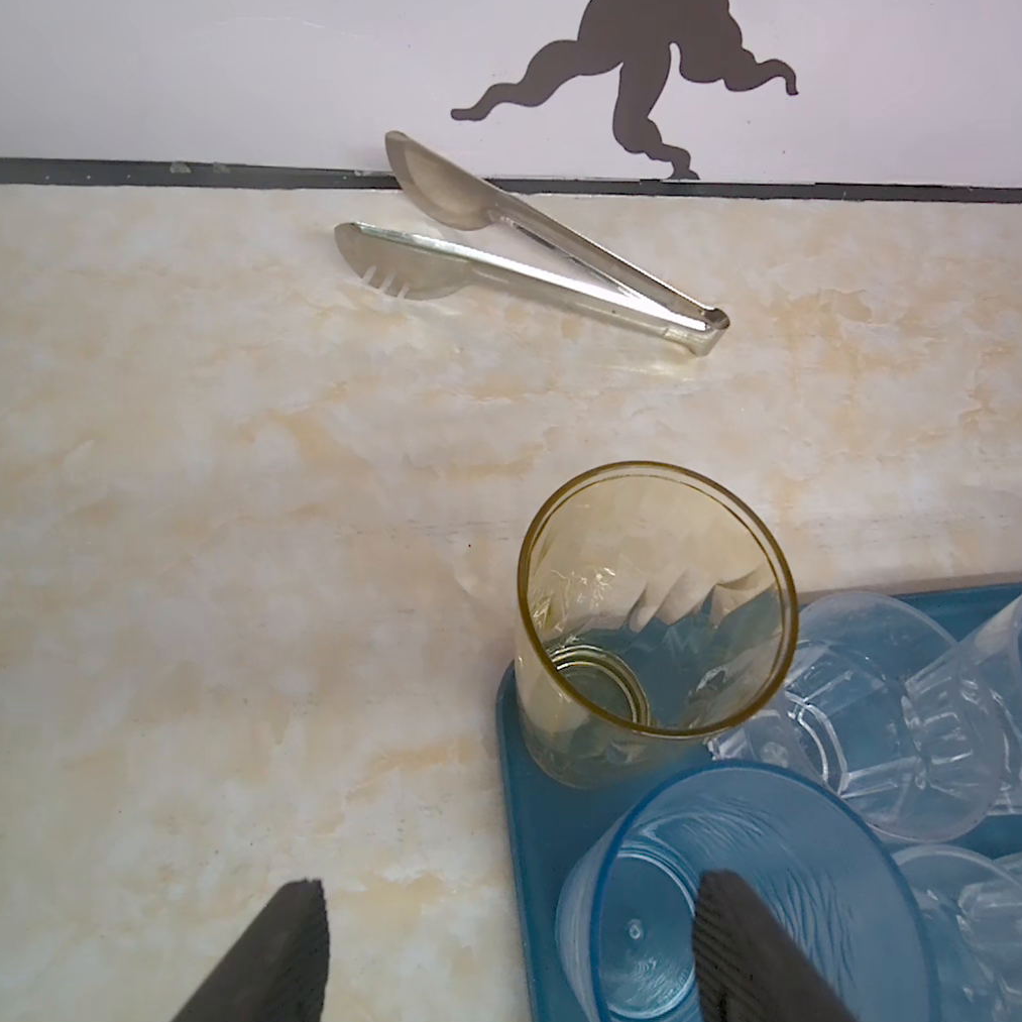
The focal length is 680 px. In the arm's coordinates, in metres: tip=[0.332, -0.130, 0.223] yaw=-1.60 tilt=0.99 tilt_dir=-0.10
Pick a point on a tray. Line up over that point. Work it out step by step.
Tray: at (558, 819)
Where the gripper would land: (450, 936)
Gap right in the image: about 0.045 m
Gap up in the image: about 0.042 m
Image right, in the arm's axes = (cos(yaw), sin(yaw)) = (cos(-1.60), sin(-1.60)) = (-0.029, -1.000)
Image up, in the arm's axes = (-sin(yaw), cos(yaw)) = (1.000, -0.029)
Move = gap right * image right + gap up * image up = 0.045 * (-0.029, -1.000) + 0.042 * (1.000, -0.029) = (0.041, -0.046) m
Goal = tip + move = (0.332, -0.130) + (0.041, -0.046) = (0.373, -0.176) m
Distance to move = sqrt(0.041^2 + (-0.046)^2) = 0.062 m
Lined up to begin with (within 0.02 m)? 0.062 >= 0.02, so no
